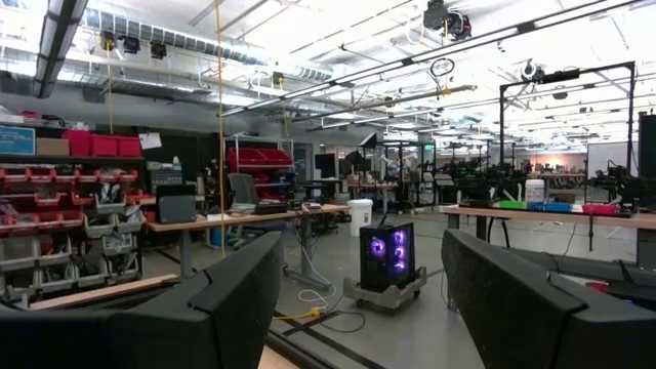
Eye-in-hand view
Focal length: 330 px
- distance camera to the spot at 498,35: 10.2 ft
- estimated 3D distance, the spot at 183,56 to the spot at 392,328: 11.6 ft
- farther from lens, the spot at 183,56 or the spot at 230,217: the spot at 183,56
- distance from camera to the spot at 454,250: 0.3 ft
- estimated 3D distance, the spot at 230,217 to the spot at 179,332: 7.3 ft
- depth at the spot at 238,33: 11.4 ft
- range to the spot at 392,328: 6.5 ft
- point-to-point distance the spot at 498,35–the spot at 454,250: 12.0 ft
